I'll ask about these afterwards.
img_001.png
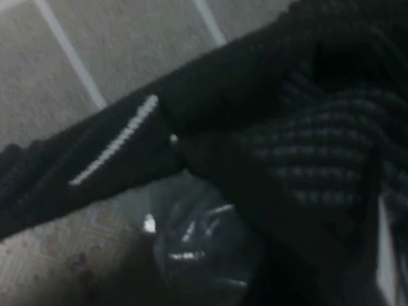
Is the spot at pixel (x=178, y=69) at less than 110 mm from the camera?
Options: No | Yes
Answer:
No
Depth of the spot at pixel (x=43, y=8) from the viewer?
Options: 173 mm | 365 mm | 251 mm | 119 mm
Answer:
173 mm
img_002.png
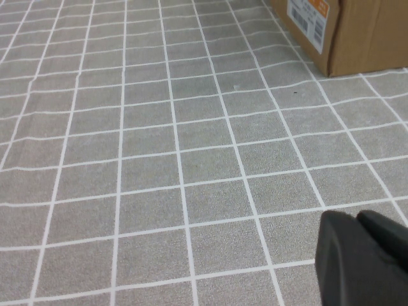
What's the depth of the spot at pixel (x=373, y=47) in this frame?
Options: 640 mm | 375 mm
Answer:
375 mm
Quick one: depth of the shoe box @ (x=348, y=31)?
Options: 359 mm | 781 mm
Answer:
359 mm
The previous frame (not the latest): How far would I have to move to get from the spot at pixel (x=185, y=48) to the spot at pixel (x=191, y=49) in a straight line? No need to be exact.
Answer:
2 mm
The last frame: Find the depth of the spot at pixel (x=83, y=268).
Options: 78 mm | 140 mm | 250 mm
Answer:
250 mm
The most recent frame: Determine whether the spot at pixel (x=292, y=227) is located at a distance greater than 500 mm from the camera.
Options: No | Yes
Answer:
No
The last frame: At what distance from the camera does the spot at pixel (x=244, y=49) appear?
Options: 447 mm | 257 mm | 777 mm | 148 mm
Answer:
447 mm
